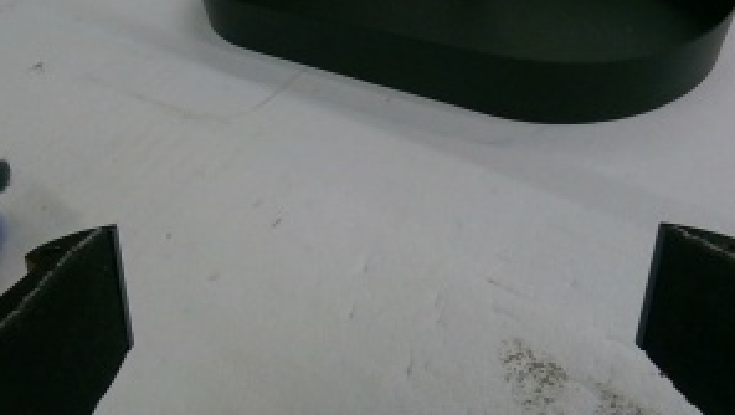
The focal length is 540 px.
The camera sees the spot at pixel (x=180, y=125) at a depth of 10.3 in.
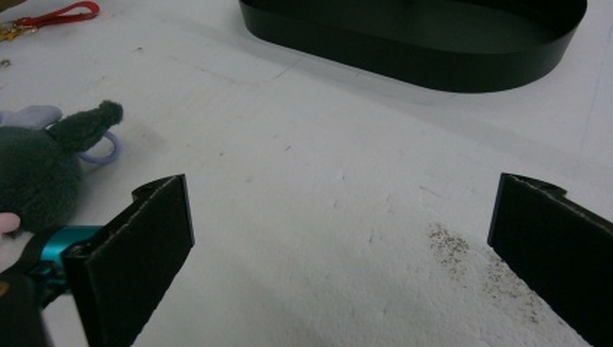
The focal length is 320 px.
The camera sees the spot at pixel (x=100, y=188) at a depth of 7.8 in.
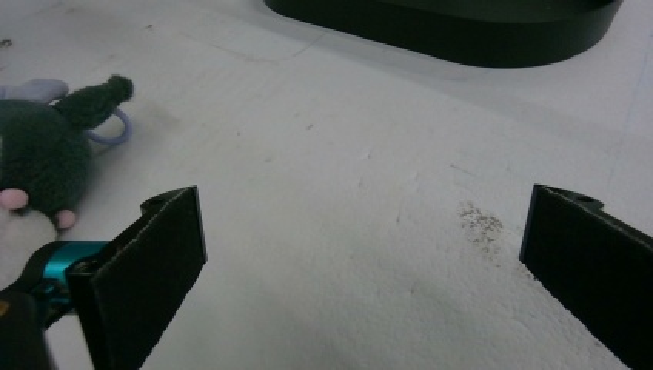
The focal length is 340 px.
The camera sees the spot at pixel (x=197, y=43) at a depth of 11.0 in.
